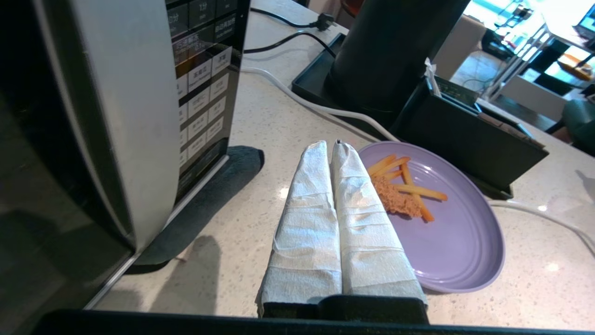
distance from camera to point (407, 147)? [m] Leave out the unit.
Answer: 0.404
distance from camera to point (479, 147)? [m] Leave out the unit.
Answer: 0.394
distance from camera to point (361, 112)? [m] Leave out the unit.
Answer: 0.439
